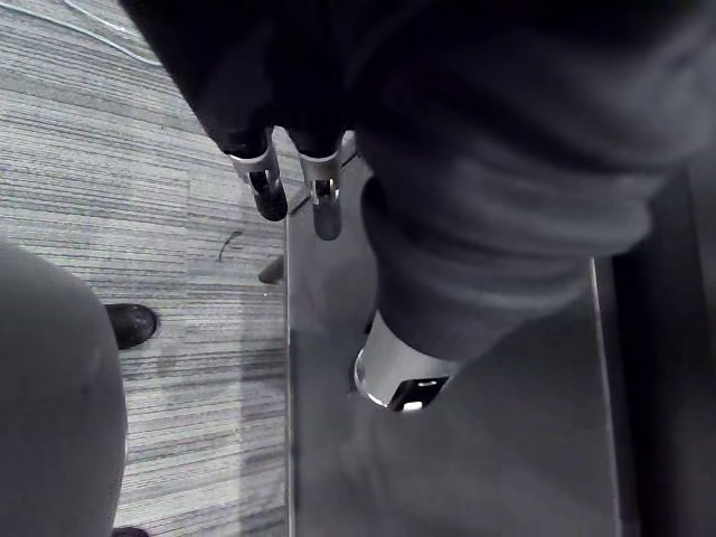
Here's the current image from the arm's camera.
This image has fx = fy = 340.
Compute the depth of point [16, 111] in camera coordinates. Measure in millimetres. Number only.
472
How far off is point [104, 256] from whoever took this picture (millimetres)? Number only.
508
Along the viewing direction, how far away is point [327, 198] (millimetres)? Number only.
171
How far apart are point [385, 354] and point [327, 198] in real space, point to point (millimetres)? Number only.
102
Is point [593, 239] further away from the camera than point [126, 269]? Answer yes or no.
no
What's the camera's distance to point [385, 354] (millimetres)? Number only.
94
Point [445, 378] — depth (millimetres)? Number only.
98
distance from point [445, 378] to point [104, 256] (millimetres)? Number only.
587
